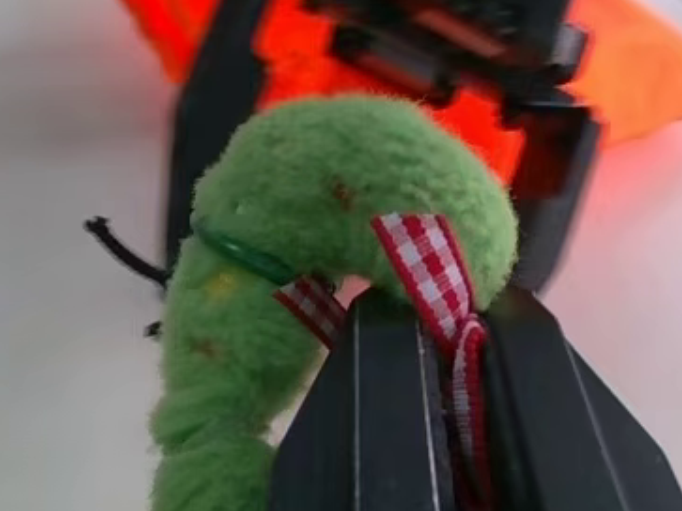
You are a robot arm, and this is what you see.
How far is the spot at pixel <203, 436> from where the picture was taken, in centimetres? No need to be exact. Leave out the unit.
8
Tell me how far into the scene the spot at pixel <457, 235> sits, measured from the camera. Give it in centimetres. No need to be exact. Leave out the unit.
8
distance camera the spot at pixel <357, 267>
Give it in centimetres. No need to be exact. Leave out the unit.
9
Calculate the distance from the spot at pixel <188, 262> to the spot at pixel <267, 406>. Give it in centimetres. No need to be exact. Leave out the unit.
2
